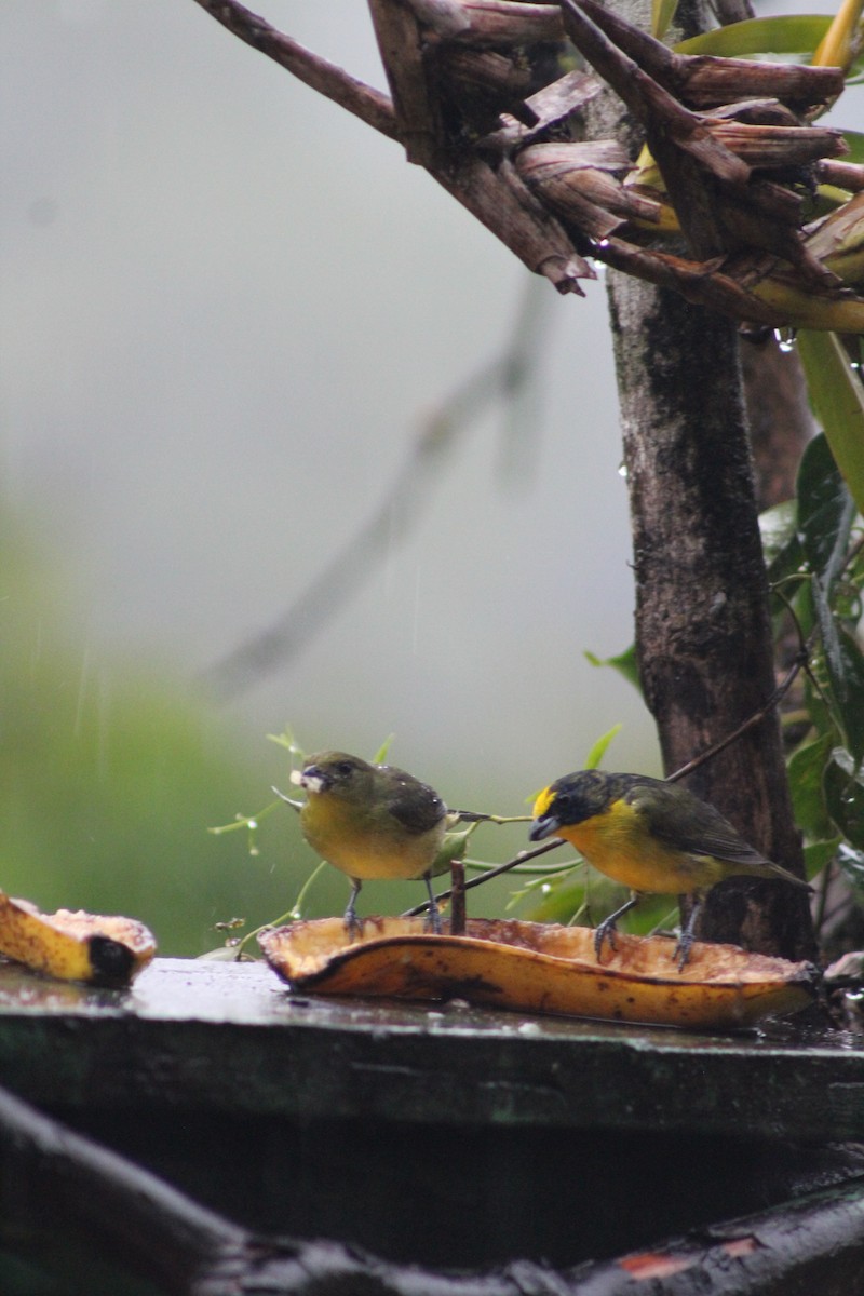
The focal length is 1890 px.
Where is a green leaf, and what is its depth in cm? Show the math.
Pixel: (760, 37)
Endpoints: (675, 48), (829, 26)
Size in pixels = √((829 − 675)² + (48 − 26)²) = 156 px
Physical size ≈ 6.6 cm
Distance from the camera = focal length × physical size ÷ size in pixels = 1890 × 6.6 ÷ 156 = 80.0 cm
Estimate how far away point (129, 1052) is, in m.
0.53
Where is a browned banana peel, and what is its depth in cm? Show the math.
Pixel: (539, 972)
Endpoints: (264, 948), (811, 991)
Size in pixels = √((811 − 264)² + (991 − 948)²) = 549 px
Physical size ≈ 18.9 cm
Distance from the camera = focal length × physical size ÷ size in pixels = 1890 × 18.9 ÷ 549 = 65.1 cm
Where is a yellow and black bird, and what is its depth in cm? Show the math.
Pixel: (648, 840)
Endpoints: (537, 798), (809, 889)
Size in pixels = √((809 − 537)² + (889 − 798)²) = 287 px
Physical size ≈ 12.3 cm
Distance from the camera = focal length × physical size ÷ size in pixels = 1890 × 12.3 ÷ 287 = 81.0 cm
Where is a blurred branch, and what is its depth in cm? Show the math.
Pixel: (389, 510)
Endpoints: (233, 696), (544, 296)
Size in pixels = √((544 − 233)² + (696 − 296)²) = 507 px
Physical size ≈ 29.2 cm
Distance from the camera = focal length × physical size ÷ size in pixels = 1890 × 29.2 ÷ 507 = 108.9 cm
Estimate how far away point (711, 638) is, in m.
0.85
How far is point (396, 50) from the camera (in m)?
0.65
